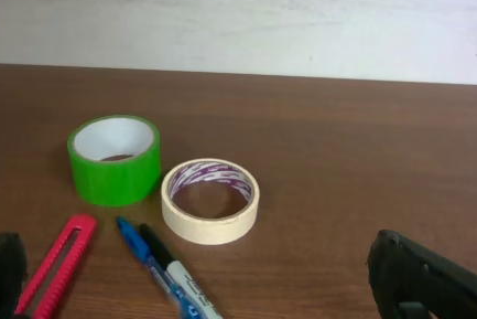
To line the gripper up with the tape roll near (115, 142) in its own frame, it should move 3.7 in left and 4.8 in down.
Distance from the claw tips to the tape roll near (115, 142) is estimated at 12.2 in.
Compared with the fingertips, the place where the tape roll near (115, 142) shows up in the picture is higher.
